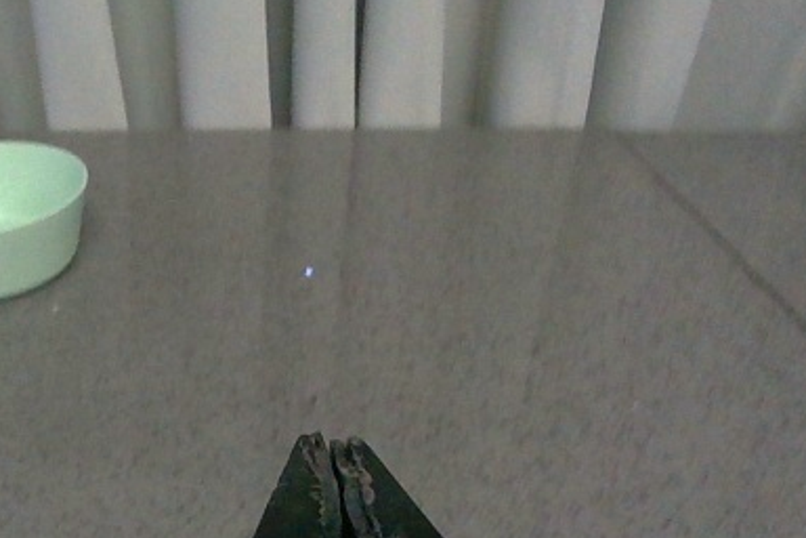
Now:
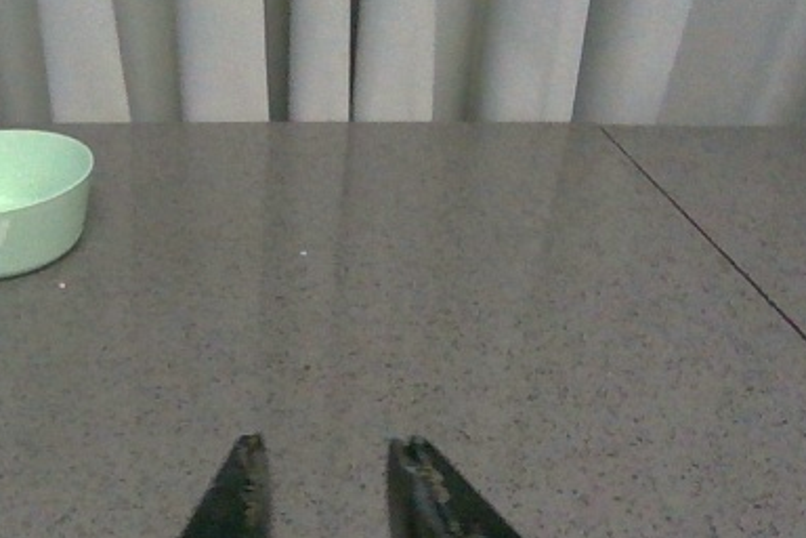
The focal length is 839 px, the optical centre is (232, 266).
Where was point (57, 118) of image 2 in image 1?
[52, 125]
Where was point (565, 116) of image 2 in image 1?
[579, 120]
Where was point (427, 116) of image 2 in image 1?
[435, 122]
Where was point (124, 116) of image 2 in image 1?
[122, 123]
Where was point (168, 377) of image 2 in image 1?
[167, 411]
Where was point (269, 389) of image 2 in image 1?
[274, 425]
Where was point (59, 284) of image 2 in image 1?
[52, 308]
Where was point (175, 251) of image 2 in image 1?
[173, 270]
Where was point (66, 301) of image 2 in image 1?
[58, 327]
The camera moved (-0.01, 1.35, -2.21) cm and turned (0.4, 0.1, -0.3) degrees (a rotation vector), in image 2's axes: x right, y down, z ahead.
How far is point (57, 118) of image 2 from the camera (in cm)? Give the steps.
Same point in image 1: (52, 125)
Lens distortion: small
Corrected for the turn = (52, 125) rotated by (-0.4, -0.1, 0.3) degrees = (51, 130)
Shift in y = 130 - 118 = 12 px
Pixels from centre = 130 - 266 = -136 px
Depth = (focal length * move down - pixels from centre * move ahead) / shift = (839 * 1.35 - (-136) * (-2.21)) / 12 = (1132.65 - 300.56) / 12 = 832.09 / 12 = 69.3 cm
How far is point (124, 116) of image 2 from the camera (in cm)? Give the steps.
Same point in image 1: (122, 123)
Lens distortion: small
Corrected for the turn = (122, 123) rotated by (-0.4, -0.1, 0.3) degrees = (121, 128)
Shift in y = 128 - 116 = 12 px
Pixels from centre = 128 - 266 = -138 px
Depth = (focal length * move down - pixels from centre * move ahead) / shift = (839 * 1.35 - (-138) * (-2.21)) / 12 = (1132.65 - 304.98) / 12 = 827.67 / 12 = 69.0 cm
